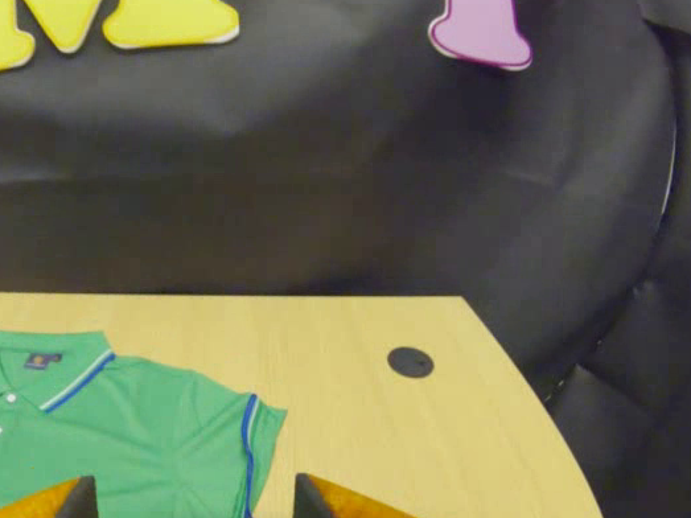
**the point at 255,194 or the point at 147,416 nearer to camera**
The point at 147,416.

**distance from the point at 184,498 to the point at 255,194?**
37 cm.

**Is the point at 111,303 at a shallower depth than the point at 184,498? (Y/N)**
N.

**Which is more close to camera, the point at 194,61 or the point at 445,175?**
The point at 194,61.

